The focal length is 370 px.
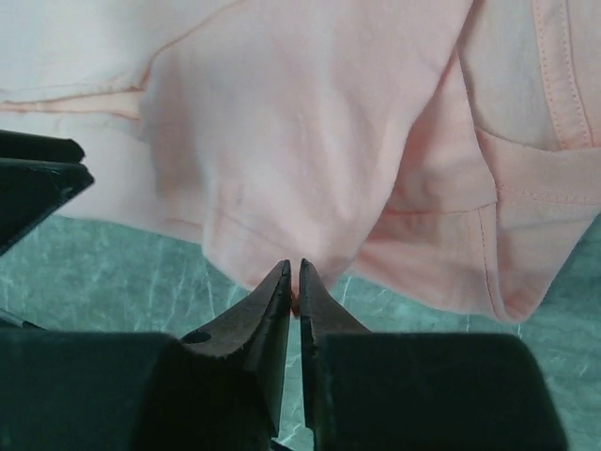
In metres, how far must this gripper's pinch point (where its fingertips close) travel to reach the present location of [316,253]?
0.031

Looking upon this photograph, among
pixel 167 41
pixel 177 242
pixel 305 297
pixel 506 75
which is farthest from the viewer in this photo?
pixel 177 242

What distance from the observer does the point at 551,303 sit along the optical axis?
165mm

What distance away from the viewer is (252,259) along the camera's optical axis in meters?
0.202

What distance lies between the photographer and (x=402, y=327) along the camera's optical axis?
20.6 cm

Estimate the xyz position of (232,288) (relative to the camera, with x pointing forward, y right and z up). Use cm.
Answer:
(26.8, -5.5, -4.7)

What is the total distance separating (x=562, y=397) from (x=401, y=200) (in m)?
0.119

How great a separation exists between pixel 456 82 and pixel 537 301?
103 millimetres

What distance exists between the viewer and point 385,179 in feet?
0.555

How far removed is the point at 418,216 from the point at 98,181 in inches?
11.10

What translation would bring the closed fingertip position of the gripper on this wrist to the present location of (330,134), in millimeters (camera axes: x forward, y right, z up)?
(34, 16, 62)

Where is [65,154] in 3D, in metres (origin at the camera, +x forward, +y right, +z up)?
(0.226, -0.150, 0.043)

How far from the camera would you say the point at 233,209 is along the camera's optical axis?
0.696ft

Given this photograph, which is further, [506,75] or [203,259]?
[203,259]

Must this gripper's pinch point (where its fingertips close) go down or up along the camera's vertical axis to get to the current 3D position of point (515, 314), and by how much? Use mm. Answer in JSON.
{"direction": "down", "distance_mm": 22}

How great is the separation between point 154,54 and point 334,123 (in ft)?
0.528

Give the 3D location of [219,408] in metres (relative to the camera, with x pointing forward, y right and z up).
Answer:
(0.052, -0.013, -0.026)

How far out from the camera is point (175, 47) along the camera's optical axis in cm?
24.7

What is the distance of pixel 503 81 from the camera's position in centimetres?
15.6

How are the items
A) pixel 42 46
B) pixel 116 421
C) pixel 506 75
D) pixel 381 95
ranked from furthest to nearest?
pixel 42 46
pixel 381 95
pixel 506 75
pixel 116 421

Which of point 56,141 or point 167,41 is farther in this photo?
point 167,41

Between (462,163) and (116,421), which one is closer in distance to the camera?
(116,421)

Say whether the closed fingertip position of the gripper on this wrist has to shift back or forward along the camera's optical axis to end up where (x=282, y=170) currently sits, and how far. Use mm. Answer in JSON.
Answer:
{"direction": "forward", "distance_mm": 47}

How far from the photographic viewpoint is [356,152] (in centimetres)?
17.6

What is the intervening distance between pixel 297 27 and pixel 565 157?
0.144m

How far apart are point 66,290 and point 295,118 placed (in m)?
0.361

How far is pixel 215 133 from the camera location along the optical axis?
0.232 meters
